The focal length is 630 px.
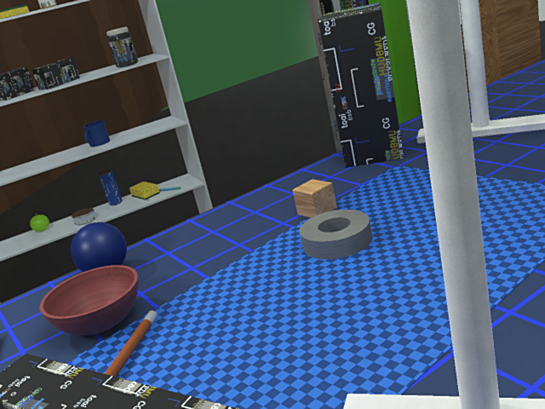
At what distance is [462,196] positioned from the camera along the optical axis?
0.954ft

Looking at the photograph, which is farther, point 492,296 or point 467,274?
point 492,296

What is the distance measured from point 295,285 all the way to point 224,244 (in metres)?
0.138

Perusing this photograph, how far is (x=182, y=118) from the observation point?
7.818 ft

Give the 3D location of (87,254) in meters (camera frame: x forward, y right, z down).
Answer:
(0.627, -0.185, 0.050)

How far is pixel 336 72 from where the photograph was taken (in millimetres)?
753

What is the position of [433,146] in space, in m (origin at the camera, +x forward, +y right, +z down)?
(0.286, 0.074, -0.026)

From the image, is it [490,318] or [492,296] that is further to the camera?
[492,296]

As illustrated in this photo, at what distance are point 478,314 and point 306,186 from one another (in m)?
0.380

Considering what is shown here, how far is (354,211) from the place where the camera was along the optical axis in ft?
2.041

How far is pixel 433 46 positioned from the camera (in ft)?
0.872

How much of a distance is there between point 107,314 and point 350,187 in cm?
33.1

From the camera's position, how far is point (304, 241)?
0.595 metres

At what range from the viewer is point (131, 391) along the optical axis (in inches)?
12.06

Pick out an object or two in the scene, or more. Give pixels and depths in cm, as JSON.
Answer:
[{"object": "block", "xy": [314, 198], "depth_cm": 66.2}, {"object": "box", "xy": [361, 84], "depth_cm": 75.5}, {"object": "bowl", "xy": [91, 297], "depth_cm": 59.1}]

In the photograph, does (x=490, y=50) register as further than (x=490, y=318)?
Yes

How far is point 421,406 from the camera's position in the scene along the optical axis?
366 mm

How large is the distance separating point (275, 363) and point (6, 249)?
2.032m
